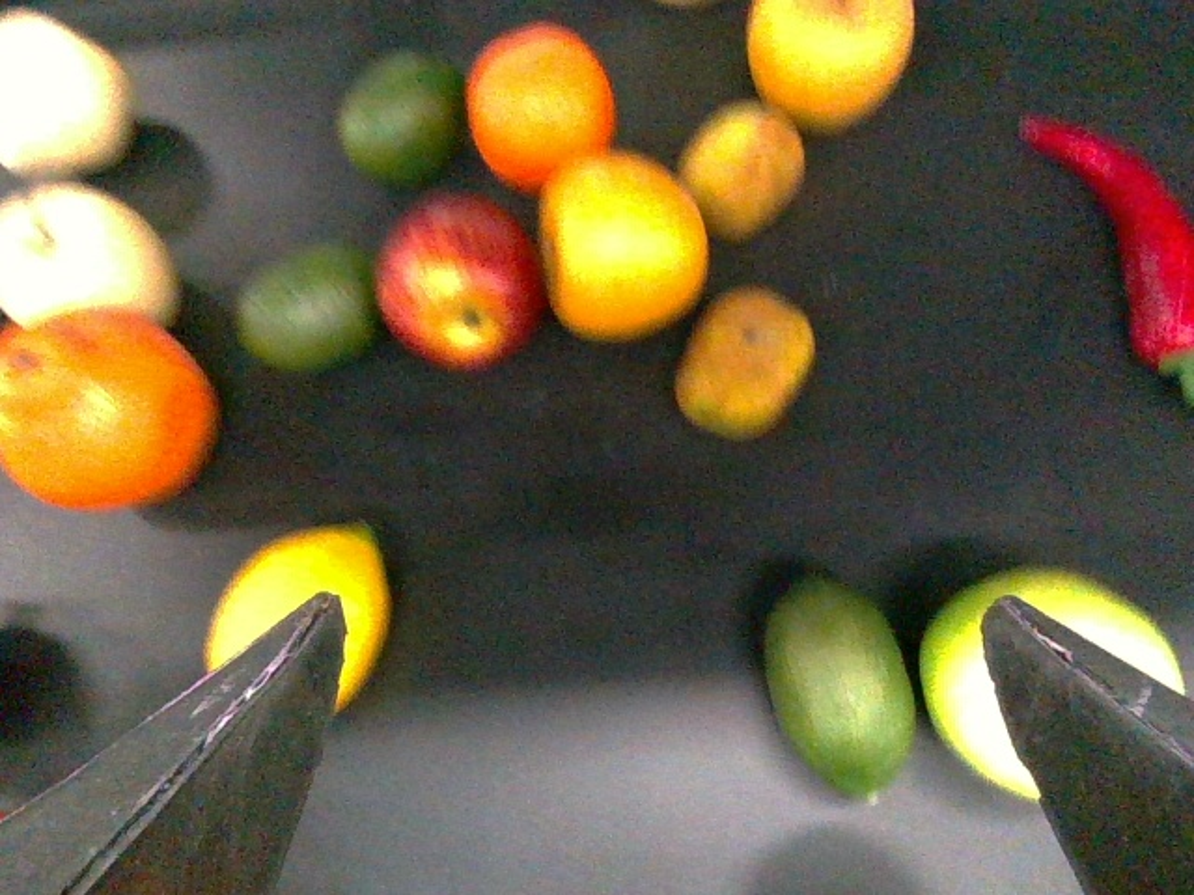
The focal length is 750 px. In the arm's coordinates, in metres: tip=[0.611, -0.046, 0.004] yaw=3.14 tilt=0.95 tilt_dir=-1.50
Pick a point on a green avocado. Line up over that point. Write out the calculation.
Green avocado: at (840, 685)
Where the gripper would land: (664, 736)
Error right in the picture ≈ 0.061 m
Error up in the picture ≈ 0.013 m
Picture right, in the arm's axes = (cos(yaw), sin(yaw)) = (cos(3.14), sin(3.14)) = (-1.000, 0.002)
Picture up, in the arm's axes = (-sin(yaw), cos(yaw)) = (-0.002, -1.000)
Move = error right × picture right + error up × picture up = 0.061 × (-1.000, 0.002) + 0.013 × (-0.002, -1.000) = (-0.061, -0.013) m
Target = tip + move = (0.611, -0.046) + (-0.061, -0.013) = (0.550, -0.059) m
Distance to move = √((-0.061)² + (-0.013)²) = 0.062 m
Lined up to begin with (within 0.02 m)? 0.062 ≥ 0.02, so no
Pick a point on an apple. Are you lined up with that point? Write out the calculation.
Apple: at (461, 280)
Where the gripper would land: (664, 736)
Error right in the picture ≈ -0.078 m
Error up in the picture ≈ 0.171 m
Picture right, in the arm's axes = (cos(yaw), sin(yaw)) = (cos(3.14), sin(3.14)) = (-1.000, 0.002)
Picture up, in the arm's axes = (-sin(yaw), cos(yaw)) = (-0.002, -1.000)
Move = error right × picture right + error up × picture up = -0.078 × (-1.000, 0.002) + 0.171 × (-0.002, -1.000) = (0.078, -0.171) m
Target = tip + move = (0.611, -0.046) + (0.078, -0.171) = (0.689, -0.217) m
Distance to move = √(0.078² + (-0.171)²) = 0.188 m
Lined up (within 0.02 m)? 0.188 ≥ 0.02, so no
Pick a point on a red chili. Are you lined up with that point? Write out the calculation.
Red chili: at (1137, 224)
Where the gripper would land: (664, 736)
Error right in the picture ≈ 0.221 m
Error up in the picture ≈ 0.216 m
Picture right, in the arm's axes = (cos(yaw), sin(yaw)) = (cos(3.14), sin(3.14)) = (-1.000, 0.002)
Picture up, in the arm's axes = (-sin(yaw), cos(yaw)) = (-0.002, -1.000)
Move = error right × picture right + error up × picture up = 0.221 × (-1.000, 0.002) + 0.216 × (-0.002, -1.000) = (-0.221, -0.216) m
Target = tip + move = (0.611, -0.046) + (-0.221, -0.216) = (0.390, -0.262) m
Distance to move = √((-0.221)² + (-0.216)²) = 0.309 m
Lined up (within 0.02 m)? 0.309 ≥ 0.02, so no
